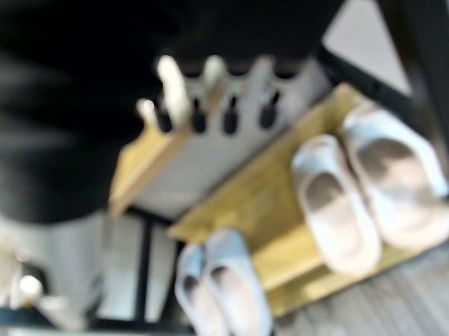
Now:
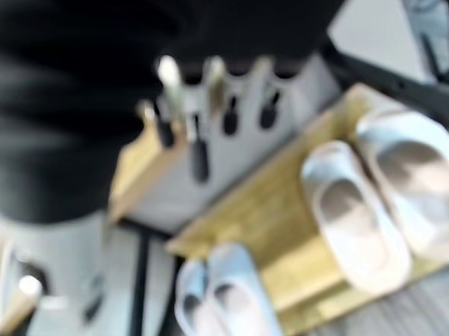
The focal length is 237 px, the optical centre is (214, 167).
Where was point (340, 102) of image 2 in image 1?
[329, 99]
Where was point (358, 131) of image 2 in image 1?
[345, 126]
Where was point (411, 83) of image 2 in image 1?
[385, 86]
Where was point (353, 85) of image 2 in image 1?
[342, 83]
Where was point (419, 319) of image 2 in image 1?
[399, 300]
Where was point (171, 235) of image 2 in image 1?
[172, 221]
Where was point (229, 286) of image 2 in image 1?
[224, 268]
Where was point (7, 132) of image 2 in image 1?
on the gripper
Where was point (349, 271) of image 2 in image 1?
[327, 256]
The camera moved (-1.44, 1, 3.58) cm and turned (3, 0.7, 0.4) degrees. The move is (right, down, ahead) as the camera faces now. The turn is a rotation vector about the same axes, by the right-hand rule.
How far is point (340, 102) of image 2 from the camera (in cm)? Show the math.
Match in image 1: (329, 99)
Lens distortion: small
Without the rotation = (329, 99) rotated by (-3, -0.7, -0.4) degrees = (323, 112)
Disparity in x = 323 - 340 = -17 px
Pixels from centre = 323 - 214 = 109 px
Depth = (focal length * move right - pixels from centre * move ahead) / disparity = (237 * (-1.44) - 109 * 3.58) / (-17) = (-341.28 - 390.22) / (-17) = -731.5 / (-17) = 43.0 cm
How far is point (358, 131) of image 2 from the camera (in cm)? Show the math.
Match in image 1: (345, 126)
Lens distortion: small
Without the rotation = (345, 126) rotated by (-3, -0.7, -0.4) degrees = (340, 138)
Disparity in x = 340 - 358 = -18 px
Pixels from centre = 340 - 214 = 126 px
Depth = (focal length * move right - pixels from centre * move ahead) / disparity = (237 * (-1.44) - 126 * 3.58) / (-18) = (-341.28 - 451.08) / (-18) = -792.36 / (-18) = 44.0 cm
